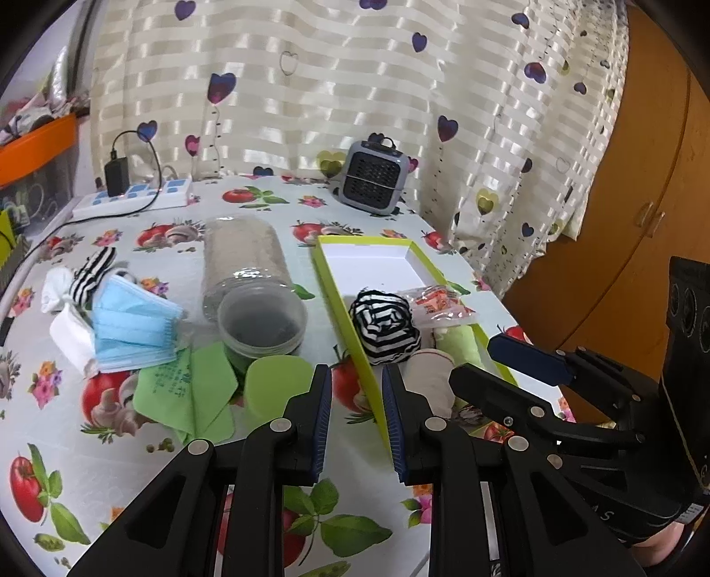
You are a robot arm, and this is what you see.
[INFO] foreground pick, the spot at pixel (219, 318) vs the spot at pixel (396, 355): the spot at pixel (219, 318)
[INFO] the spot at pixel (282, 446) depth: 2.8 inches
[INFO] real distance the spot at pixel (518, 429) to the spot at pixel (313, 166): 24.1 inches
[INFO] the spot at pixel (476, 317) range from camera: 11.4 inches
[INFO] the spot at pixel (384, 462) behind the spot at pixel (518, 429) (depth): 4.0 inches
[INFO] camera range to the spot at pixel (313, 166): 22.0 inches
